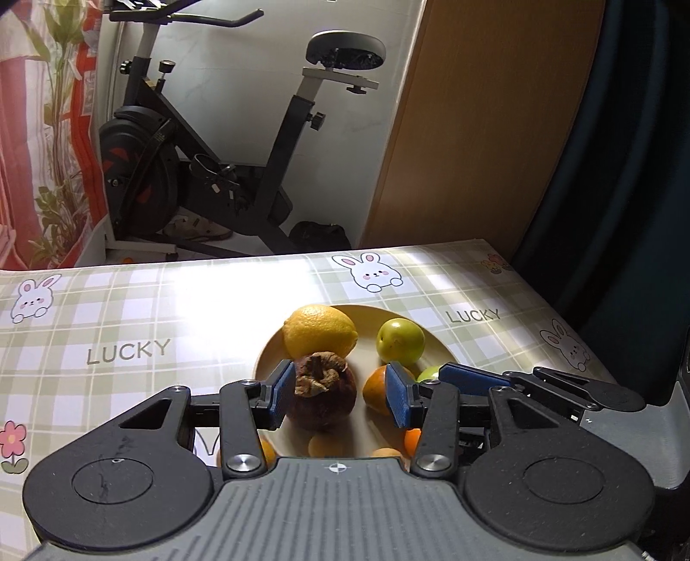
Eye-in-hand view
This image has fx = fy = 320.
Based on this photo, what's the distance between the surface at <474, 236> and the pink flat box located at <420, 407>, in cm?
Not found
Calculate the distance from the surface at <211, 444> to the surface at <546, 57>. Use cm.
About 69 cm
Say whether the surface at <287, 187> sits closer to the lens than the table located at <129, 302> does. (Y/N)
N
Please compare the surface at <277, 440> and the round cream plate and say which is nearer to the camera.
The surface at <277, 440>
